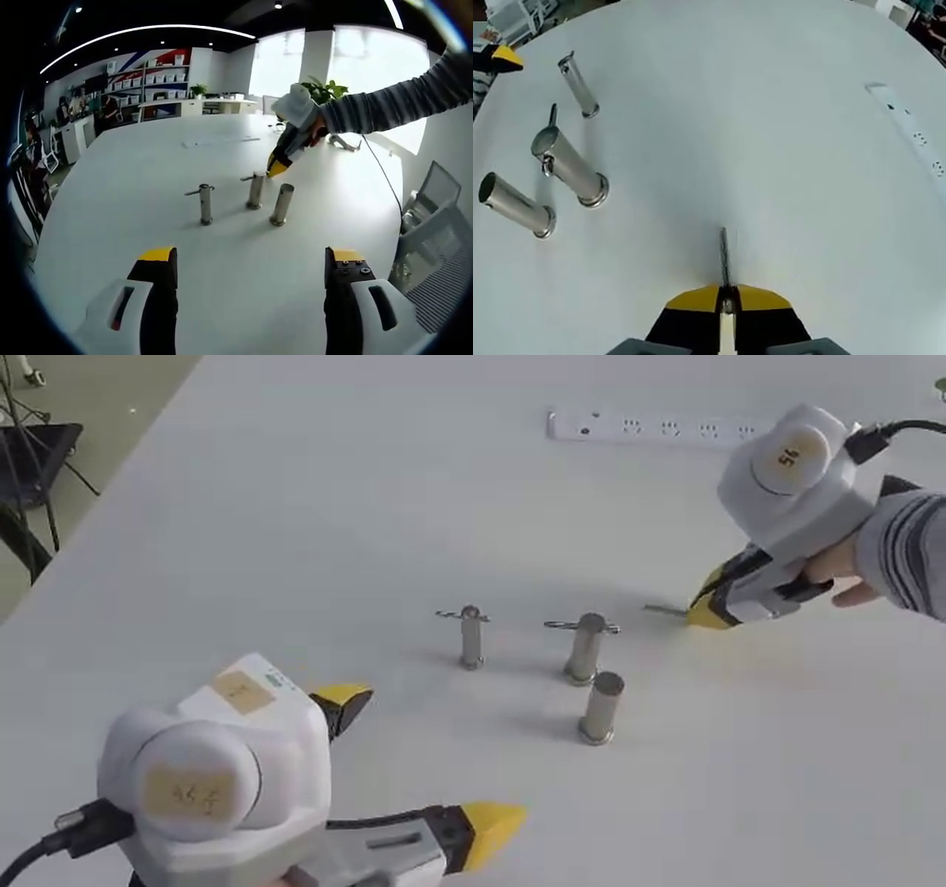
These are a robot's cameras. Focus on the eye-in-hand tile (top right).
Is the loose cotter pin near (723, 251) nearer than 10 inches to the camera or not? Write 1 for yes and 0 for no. 1
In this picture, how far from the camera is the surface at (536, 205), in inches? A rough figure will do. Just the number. 5
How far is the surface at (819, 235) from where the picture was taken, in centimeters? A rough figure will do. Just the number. 13
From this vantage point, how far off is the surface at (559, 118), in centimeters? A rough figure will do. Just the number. 18
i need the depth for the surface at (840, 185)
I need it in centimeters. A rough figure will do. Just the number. 15
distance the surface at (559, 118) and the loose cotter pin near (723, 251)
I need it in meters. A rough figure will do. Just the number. 0.20
